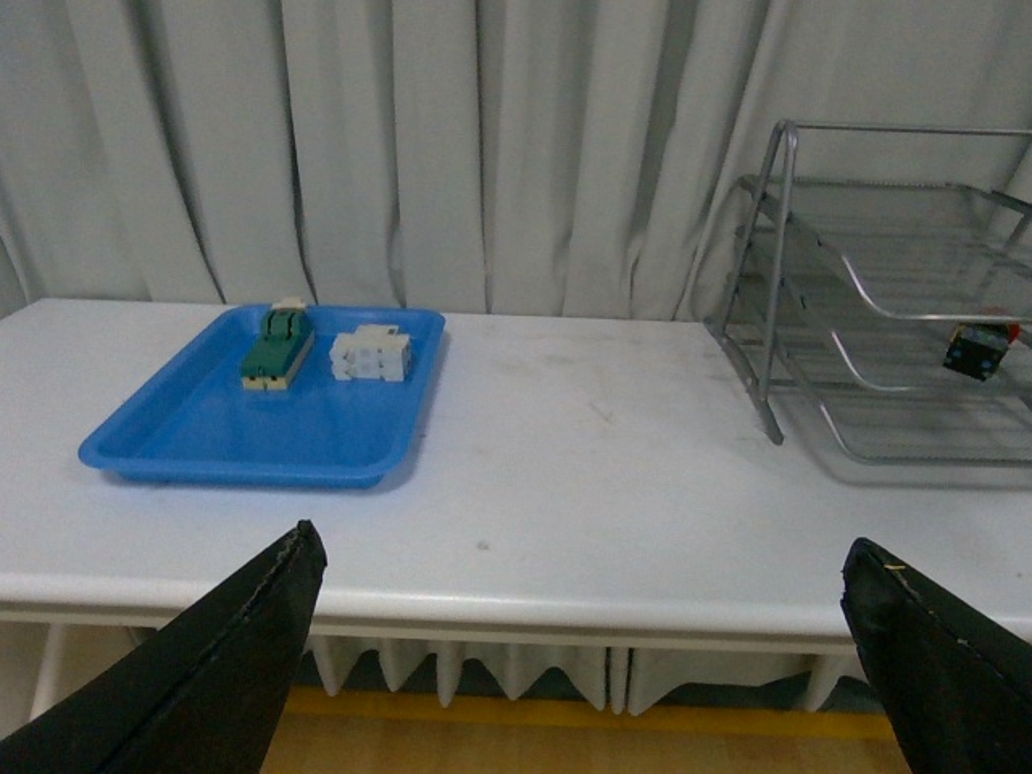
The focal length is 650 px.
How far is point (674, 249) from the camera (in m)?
0.747
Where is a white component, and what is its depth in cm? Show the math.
Location: (371, 353)
Edges: (331, 351), (410, 354)
Size in pixels = sqrt((410 - 331)^2 + (354 - 351)^2) = 79 px
Physical size ≈ 8.0 cm
Distance = focal length * physical size / size in pixels = 650 * 8.0 / 79 = 65.8 cm
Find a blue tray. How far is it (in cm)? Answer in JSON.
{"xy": [191, 426], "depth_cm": 59.5}
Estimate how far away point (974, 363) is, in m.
0.522
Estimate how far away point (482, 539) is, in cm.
47.9
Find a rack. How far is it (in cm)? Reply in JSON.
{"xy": [947, 266], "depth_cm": 67.4}
